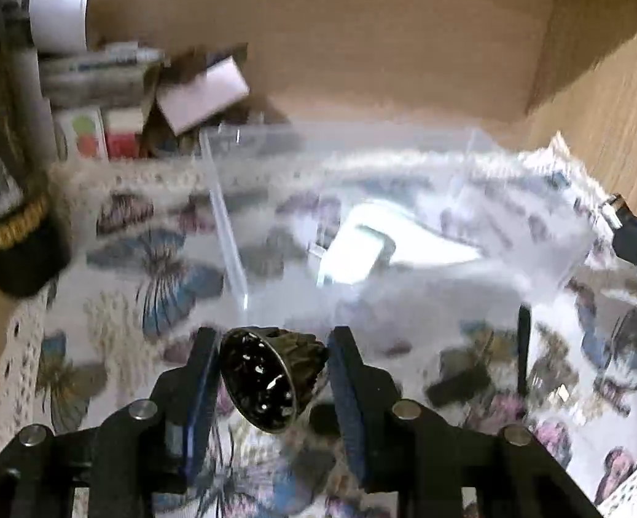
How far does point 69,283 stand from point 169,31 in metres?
0.25

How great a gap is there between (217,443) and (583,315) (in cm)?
30.2

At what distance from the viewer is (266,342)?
0.10 m

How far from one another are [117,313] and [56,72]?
171 mm

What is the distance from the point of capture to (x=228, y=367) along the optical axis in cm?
11.0

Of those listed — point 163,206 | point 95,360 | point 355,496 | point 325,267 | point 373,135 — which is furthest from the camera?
point 373,135

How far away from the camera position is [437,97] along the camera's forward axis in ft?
1.43

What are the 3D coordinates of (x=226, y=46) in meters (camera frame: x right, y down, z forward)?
(-0.086, -0.207, 0.319)

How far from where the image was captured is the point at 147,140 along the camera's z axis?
0.27m

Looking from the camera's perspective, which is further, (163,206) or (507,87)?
(507,87)

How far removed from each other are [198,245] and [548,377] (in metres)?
0.27

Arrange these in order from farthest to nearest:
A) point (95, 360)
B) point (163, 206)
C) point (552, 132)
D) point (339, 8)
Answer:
point (552, 132)
point (339, 8)
point (163, 206)
point (95, 360)

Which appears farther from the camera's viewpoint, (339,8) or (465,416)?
(339,8)

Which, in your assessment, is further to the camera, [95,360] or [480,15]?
[480,15]

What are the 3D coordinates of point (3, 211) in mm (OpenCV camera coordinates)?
(-185, -26, 166)

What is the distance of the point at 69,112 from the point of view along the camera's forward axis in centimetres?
20.6

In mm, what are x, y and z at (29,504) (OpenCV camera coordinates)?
(-47, 44, 40)

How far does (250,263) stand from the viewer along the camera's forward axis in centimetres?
26.0

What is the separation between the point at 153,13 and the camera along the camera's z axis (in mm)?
270

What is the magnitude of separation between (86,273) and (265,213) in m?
0.15

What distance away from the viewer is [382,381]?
0.09 m

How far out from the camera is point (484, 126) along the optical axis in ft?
1.60

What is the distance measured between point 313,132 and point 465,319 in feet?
0.58
